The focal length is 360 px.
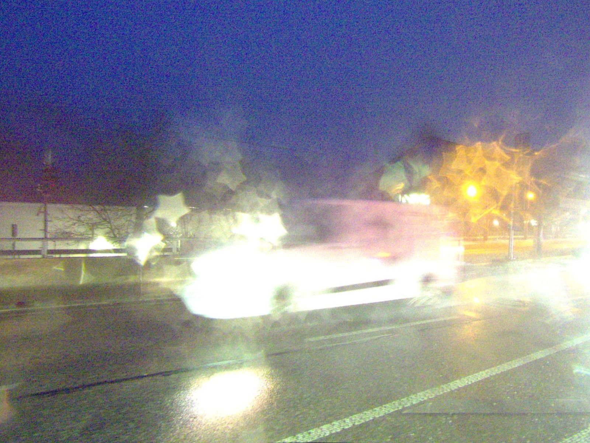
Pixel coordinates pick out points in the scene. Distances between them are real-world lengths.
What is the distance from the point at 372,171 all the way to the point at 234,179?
36.6 ft

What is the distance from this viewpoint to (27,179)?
1301 cm

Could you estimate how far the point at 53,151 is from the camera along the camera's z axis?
43.9ft

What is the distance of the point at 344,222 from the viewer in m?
5.74

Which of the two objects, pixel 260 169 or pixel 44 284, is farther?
pixel 260 169

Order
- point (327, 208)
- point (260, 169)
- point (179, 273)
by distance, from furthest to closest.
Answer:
point (260, 169) → point (179, 273) → point (327, 208)

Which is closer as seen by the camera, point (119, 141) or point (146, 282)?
point (146, 282)

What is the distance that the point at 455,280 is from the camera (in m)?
6.94

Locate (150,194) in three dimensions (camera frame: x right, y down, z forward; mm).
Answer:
(-12822, -2334, 33252)

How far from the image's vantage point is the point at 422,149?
24768 millimetres

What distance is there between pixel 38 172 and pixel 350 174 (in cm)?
1209

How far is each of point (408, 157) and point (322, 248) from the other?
2241 centimetres

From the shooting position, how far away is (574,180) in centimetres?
2112

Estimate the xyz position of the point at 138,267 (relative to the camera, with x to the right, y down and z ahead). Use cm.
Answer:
(-308, 88, 738)

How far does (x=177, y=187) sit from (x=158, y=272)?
70.6 feet

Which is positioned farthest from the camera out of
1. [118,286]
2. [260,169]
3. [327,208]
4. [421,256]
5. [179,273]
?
[260,169]

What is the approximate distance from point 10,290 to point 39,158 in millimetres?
8308

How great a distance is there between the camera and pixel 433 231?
672 cm

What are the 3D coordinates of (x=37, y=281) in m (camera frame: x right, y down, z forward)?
(-4.50, 1.01, 6.63)

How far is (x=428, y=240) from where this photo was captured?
6.59 meters

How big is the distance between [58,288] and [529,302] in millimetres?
9040

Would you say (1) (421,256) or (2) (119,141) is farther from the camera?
(2) (119,141)

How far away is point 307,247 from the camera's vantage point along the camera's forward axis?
5.60 metres
